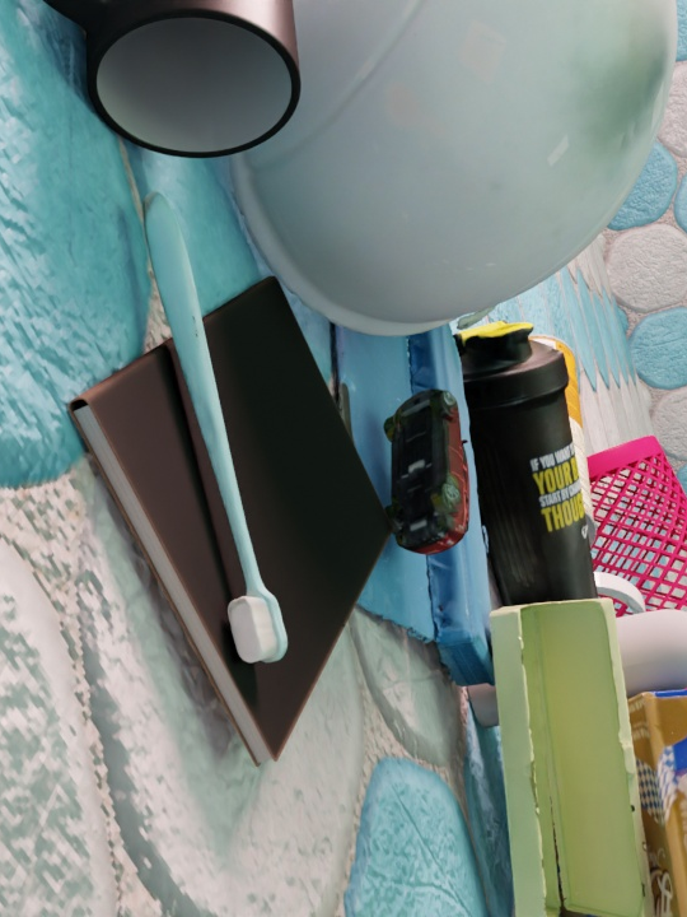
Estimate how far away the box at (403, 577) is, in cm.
68.7
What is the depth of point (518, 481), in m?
0.810
